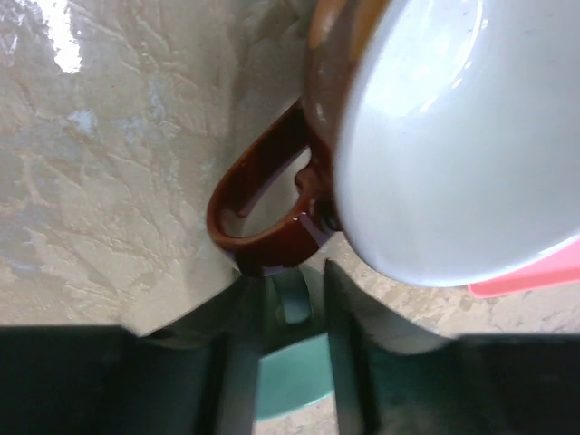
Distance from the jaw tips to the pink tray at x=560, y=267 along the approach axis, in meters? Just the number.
0.079
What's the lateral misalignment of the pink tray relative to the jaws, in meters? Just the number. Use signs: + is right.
0.222
